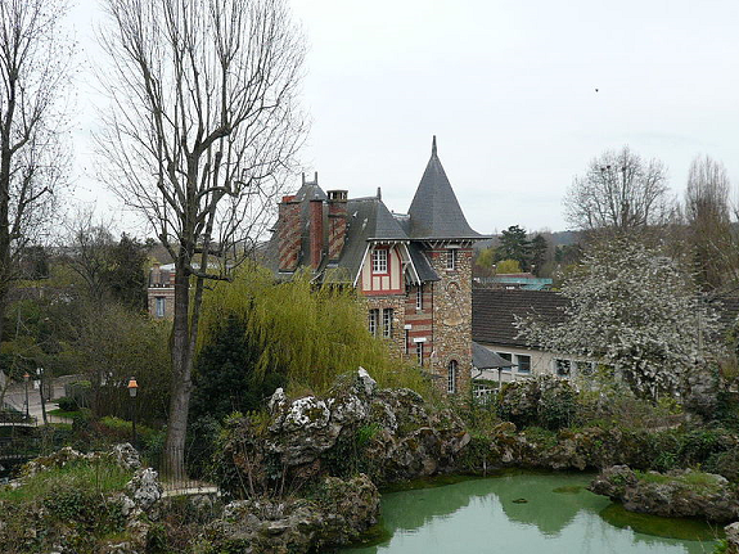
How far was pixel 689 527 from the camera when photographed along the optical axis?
12818 mm

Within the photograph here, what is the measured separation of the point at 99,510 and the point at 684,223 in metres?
37.8

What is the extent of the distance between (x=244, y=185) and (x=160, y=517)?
285 inches

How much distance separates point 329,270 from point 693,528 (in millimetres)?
10351

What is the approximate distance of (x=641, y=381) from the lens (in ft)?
64.3

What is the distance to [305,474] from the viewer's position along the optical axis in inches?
524

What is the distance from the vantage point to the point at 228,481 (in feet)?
45.2

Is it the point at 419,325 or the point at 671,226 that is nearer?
the point at 419,325

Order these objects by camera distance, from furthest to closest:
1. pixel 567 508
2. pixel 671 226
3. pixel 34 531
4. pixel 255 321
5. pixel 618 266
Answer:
1. pixel 671 226
2. pixel 618 266
3. pixel 255 321
4. pixel 567 508
5. pixel 34 531

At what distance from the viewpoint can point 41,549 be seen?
9269 mm

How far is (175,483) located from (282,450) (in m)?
2.52

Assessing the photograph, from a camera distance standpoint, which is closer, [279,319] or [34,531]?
[34,531]

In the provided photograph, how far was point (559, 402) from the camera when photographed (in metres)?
18.3

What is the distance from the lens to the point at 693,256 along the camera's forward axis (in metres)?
31.4

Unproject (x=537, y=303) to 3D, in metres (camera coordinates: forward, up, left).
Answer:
(29.59, -1.11, -6.73)

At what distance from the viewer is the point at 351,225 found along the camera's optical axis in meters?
23.9

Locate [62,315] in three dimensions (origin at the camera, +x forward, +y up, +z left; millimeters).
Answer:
(28147, -1533, 12202)

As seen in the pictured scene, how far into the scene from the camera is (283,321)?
16684mm

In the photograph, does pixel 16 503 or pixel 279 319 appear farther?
pixel 279 319

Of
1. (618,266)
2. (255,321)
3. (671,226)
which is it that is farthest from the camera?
(671,226)

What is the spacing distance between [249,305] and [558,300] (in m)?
16.1

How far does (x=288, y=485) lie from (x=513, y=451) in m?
5.93

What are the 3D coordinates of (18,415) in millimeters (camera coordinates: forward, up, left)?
(22028, -4349, 10994)
